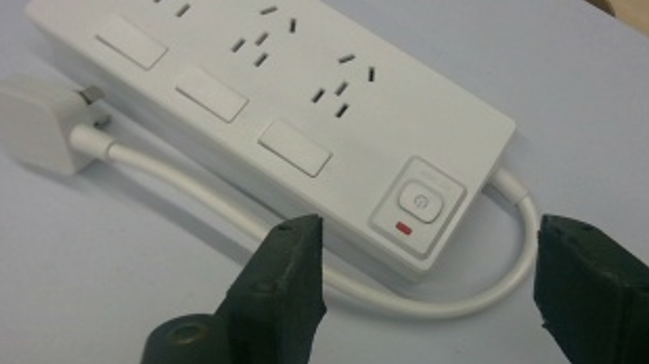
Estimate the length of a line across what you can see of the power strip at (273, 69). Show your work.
True span ≈ 9.2 cm
Endpoints: (214, 166), (316, 0)
Span in the image = √((316 - 214)² + (166 - 0)²) = 195 px
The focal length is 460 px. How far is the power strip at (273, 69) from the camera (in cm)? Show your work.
Depth = focal length × true span / span in the image = 460 × 9.2 / 195 = 21.7 cm
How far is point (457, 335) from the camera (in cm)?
20.4
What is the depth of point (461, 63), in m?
0.242
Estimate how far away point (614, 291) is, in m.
0.074
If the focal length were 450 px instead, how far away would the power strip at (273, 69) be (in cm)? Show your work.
Depth = focal length × true span / span in the image = 450 × 9.2 / 195 = 21.2 cm
